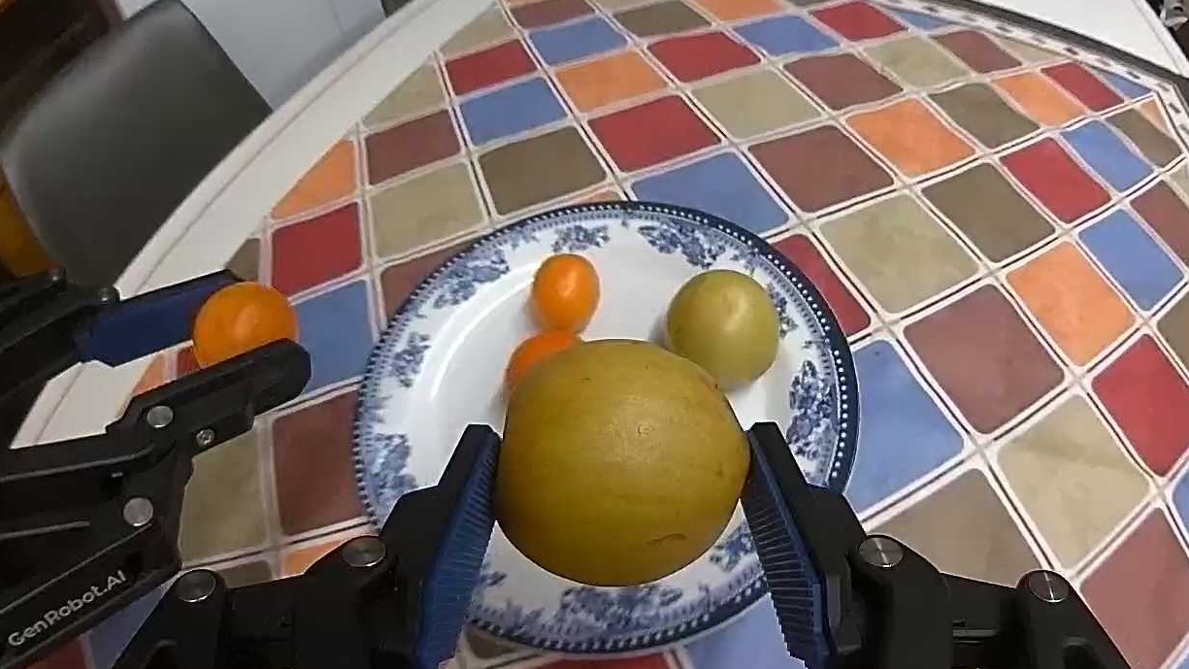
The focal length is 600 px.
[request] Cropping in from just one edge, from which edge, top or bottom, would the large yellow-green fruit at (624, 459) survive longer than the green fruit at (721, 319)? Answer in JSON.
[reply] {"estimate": "top"}
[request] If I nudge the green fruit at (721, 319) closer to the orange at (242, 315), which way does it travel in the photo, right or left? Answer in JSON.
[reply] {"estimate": "left"}
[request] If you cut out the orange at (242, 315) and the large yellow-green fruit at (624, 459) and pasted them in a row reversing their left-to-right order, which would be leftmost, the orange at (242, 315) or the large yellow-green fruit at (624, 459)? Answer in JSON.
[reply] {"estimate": "the large yellow-green fruit"}
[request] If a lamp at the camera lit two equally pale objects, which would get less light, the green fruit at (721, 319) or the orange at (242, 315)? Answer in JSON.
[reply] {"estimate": "the green fruit"}
